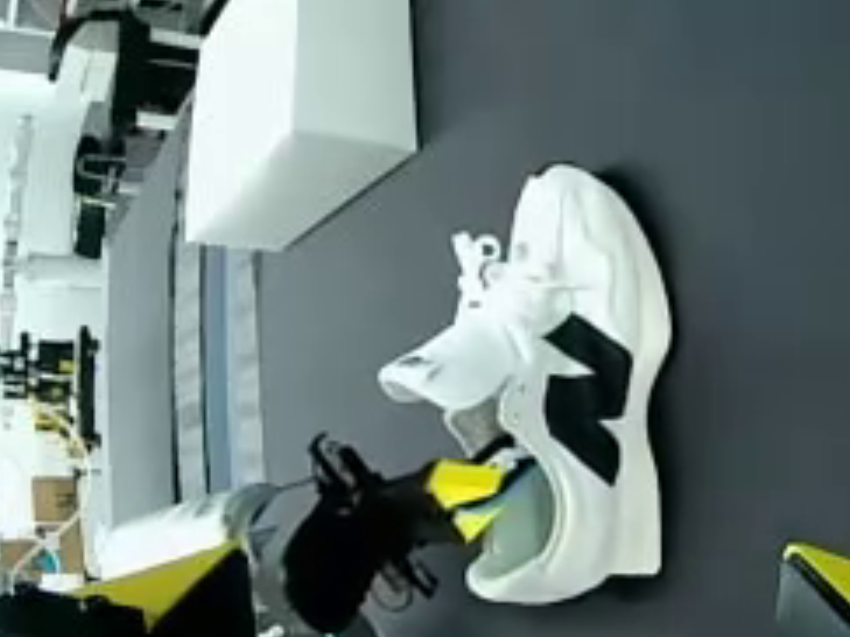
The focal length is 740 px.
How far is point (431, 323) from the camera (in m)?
0.69
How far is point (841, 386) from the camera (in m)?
0.38
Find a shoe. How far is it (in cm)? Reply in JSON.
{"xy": [561, 330], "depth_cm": 45.5}
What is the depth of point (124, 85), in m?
3.16
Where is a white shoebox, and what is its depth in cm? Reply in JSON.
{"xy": [306, 103], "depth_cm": 65.0}
